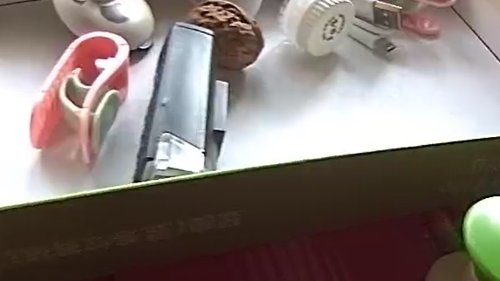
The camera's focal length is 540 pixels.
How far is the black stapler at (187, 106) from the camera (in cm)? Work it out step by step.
Actual size ~ 1.8 cm
Endpoints: (150, 100), (215, 112)
Size in pixels = sqrt((215 - 150)**2 + (112 - 100)**2) = 66 px
Depth = focal length * actual size / size in pixels = 540 * 1.8 / 66 = 14.7 cm
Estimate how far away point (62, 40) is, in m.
0.19
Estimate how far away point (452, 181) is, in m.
0.16
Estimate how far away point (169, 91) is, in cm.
14.3
